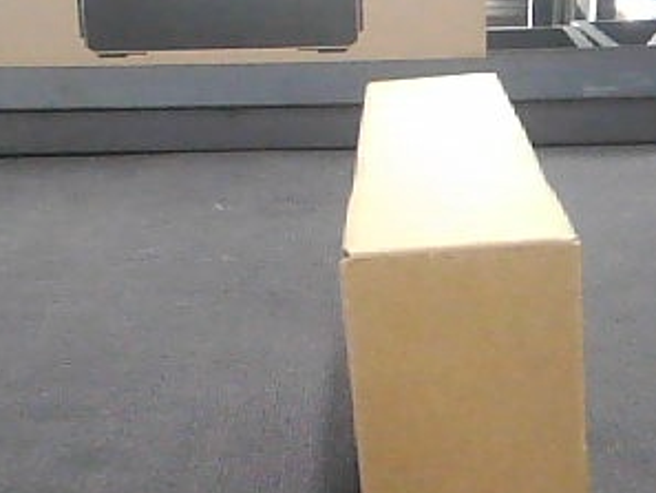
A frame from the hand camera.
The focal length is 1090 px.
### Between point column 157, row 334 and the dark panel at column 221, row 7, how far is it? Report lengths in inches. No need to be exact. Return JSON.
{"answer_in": 18}

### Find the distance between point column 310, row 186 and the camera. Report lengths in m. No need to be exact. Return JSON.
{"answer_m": 0.85}

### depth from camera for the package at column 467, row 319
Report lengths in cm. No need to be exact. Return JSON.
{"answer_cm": 24}

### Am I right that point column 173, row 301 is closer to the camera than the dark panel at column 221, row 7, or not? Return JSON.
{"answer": true}

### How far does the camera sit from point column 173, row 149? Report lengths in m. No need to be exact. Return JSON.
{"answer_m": 0.96}

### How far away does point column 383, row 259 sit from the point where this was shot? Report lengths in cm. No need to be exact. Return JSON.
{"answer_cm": 23}

